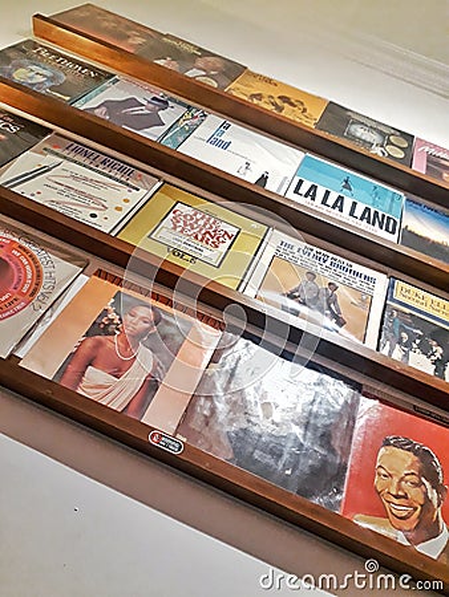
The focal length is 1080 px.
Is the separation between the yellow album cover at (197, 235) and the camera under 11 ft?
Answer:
Yes
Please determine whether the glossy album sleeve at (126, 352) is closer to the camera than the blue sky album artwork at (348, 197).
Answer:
Yes
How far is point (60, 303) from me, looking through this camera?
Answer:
About 7.4 ft
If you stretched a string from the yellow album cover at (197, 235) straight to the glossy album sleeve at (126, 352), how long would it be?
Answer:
About 1.4 ft
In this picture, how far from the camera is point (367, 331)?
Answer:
About 7.9 ft
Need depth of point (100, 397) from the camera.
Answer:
About 6.9 ft
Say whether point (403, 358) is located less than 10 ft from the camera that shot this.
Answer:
Yes
